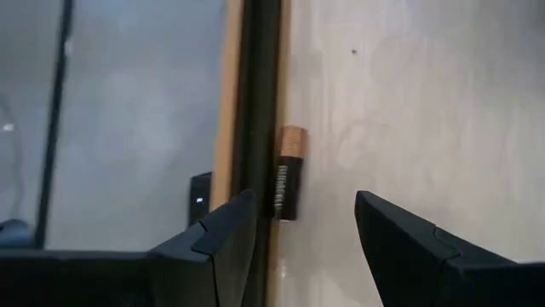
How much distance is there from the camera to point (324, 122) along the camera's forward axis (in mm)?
152

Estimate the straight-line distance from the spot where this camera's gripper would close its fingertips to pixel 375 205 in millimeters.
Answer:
31

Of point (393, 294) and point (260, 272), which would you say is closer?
point (393, 294)

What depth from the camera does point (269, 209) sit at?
143 mm

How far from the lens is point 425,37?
14.5cm

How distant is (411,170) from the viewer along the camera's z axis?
5.47 inches

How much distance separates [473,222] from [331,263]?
71mm

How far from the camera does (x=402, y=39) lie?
0.483ft

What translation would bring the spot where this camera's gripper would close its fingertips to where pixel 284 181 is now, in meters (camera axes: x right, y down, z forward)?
(-0.005, -0.006, 0.031)

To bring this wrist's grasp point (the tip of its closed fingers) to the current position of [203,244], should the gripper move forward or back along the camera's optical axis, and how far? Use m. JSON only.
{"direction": "back", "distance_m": 0.045}

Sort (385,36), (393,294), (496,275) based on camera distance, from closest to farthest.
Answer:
1. (496,275)
2. (393,294)
3. (385,36)

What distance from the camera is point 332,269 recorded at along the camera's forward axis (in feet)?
0.464

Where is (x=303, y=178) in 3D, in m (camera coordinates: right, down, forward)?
(0.016, 0.012, 0.150)

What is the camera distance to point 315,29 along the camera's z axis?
15.9 cm

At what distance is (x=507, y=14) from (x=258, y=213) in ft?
0.526

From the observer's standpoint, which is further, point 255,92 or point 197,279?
point 255,92

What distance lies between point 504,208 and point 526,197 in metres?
0.011

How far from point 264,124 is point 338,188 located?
2.03 inches

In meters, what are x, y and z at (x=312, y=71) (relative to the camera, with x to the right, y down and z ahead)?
(0.021, -0.048, 0.156)

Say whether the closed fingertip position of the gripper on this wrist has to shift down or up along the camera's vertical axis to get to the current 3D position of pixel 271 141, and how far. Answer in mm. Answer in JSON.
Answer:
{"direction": "up", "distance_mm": 27}

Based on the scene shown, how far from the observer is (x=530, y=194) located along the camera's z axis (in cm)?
12.6

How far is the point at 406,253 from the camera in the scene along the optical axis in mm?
70

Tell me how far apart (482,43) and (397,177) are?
0.263 feet

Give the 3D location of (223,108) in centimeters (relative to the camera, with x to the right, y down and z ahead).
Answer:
(-2.8, -2.6, 15.0)

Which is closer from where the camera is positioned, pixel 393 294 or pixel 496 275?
pixel 496 275

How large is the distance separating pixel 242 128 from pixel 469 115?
0.115m

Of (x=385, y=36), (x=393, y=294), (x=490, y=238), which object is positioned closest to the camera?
(x=393, y=294)
